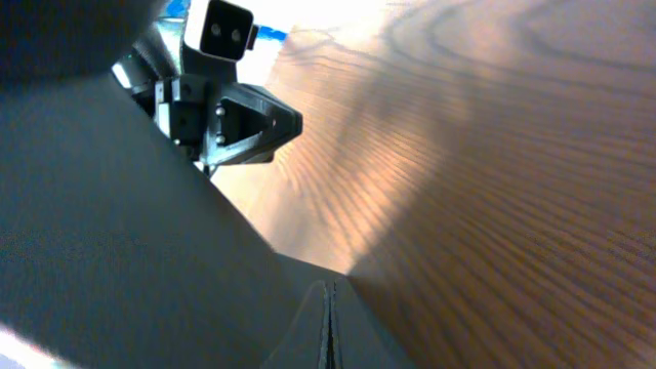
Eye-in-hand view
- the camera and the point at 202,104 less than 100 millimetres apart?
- no
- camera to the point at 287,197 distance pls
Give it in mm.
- 505 millimetres
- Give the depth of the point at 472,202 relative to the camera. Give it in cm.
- 24.0 centimetres
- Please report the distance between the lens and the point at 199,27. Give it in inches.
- 9.9 inches
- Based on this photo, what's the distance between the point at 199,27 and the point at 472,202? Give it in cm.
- 24.1 centimetres
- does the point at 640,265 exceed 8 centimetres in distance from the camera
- yes
